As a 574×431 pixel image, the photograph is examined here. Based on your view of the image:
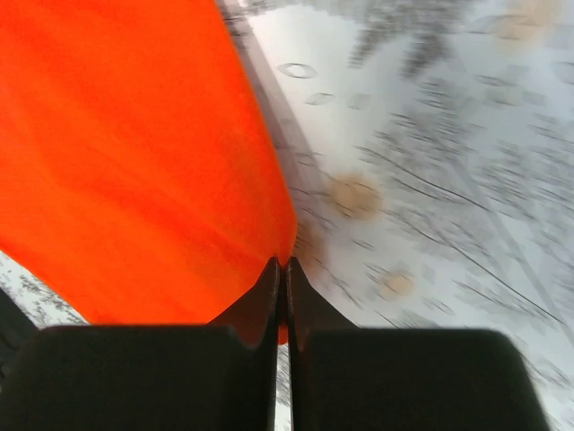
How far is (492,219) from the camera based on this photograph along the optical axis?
0.432 feet

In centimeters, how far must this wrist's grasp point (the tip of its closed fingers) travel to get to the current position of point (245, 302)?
5.5

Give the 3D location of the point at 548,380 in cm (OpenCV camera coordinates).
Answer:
(11.4, 7.0, 15.3)

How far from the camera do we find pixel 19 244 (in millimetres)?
229

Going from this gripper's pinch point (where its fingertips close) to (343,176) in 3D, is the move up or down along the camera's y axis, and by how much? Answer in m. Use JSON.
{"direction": "up", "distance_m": 0.037}

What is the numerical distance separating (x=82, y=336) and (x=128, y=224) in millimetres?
167

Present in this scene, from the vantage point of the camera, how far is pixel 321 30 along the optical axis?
0.123 meters

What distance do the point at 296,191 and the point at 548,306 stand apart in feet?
0.365

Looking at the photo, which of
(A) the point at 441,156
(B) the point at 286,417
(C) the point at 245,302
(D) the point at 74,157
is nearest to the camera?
(B) the point at 286,417

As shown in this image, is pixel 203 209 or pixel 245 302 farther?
pixel 203 209

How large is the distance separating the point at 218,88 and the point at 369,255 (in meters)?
0.094

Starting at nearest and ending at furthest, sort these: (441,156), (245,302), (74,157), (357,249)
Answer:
1. (245,302)
2. (441,156)
3. (357,249)
4. (74,157)

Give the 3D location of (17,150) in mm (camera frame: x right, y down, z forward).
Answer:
(-149, -38, 192)

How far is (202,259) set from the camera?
17.9cm

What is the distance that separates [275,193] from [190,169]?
0.041m

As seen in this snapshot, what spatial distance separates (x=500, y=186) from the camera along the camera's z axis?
126 mm

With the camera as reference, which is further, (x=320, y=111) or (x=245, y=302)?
(x=320, y=111)

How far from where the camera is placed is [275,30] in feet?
0.419

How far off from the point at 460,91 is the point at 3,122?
0.222 meters

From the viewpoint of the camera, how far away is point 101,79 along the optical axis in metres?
0.155

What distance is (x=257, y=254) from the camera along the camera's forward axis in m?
0.164

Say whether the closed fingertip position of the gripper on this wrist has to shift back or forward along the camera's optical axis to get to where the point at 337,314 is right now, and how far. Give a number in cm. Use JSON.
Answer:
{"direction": "back", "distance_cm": 6.4}

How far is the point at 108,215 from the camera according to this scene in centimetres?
18.9

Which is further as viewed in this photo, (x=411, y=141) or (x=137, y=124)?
(x=137, y=124)

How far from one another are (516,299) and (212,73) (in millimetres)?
152

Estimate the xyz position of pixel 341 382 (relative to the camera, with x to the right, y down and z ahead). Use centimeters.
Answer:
(0.5, 1.4, 3.1)

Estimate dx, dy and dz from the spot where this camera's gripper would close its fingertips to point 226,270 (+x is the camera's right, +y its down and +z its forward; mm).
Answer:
(-29, 6, 27)
